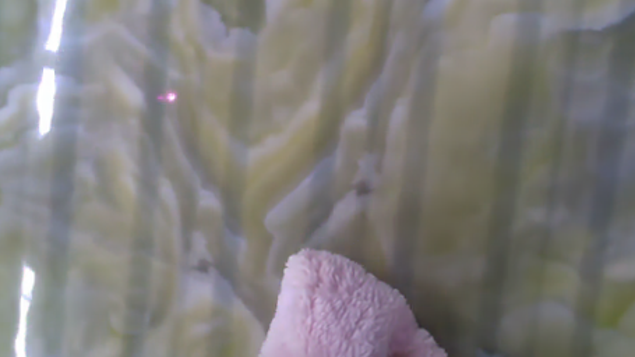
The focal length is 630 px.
Find the distance between point x=592, y=275 and the camera. Roughly is fine.
Answer: 259 mm
Find the distance between point x=24, y=265 and the camera. Roughly is fine.
Answer: 303 mm
i need the depth for point x=35, y=91
Roughly is fine.
Answer: 297 mm
